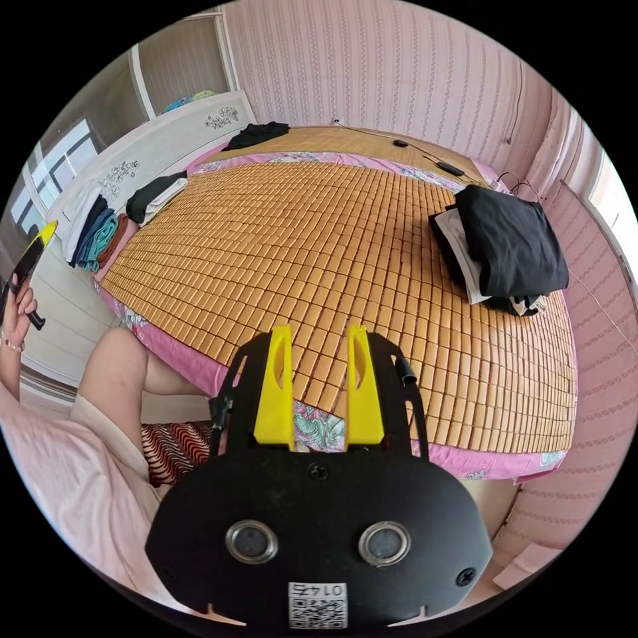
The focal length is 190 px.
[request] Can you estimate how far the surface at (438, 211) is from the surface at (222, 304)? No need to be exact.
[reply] 24 in or so.
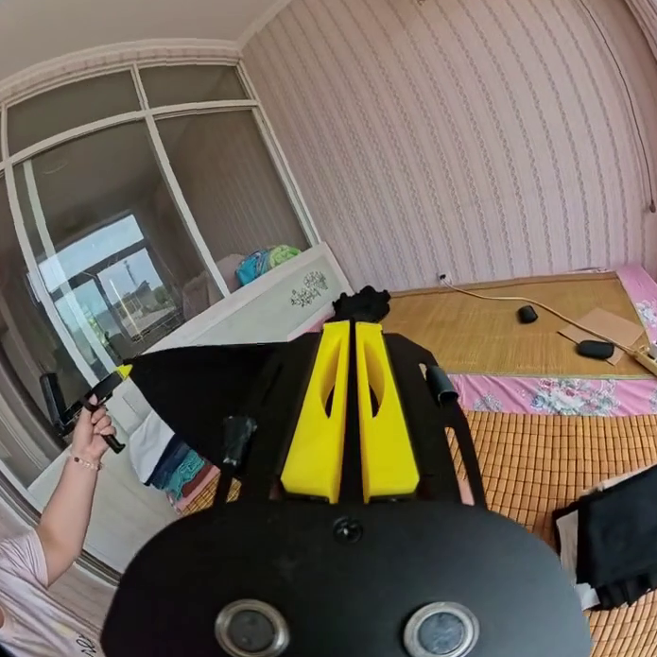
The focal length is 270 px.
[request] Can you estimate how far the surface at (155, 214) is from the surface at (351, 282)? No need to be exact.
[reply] 57 in or so.
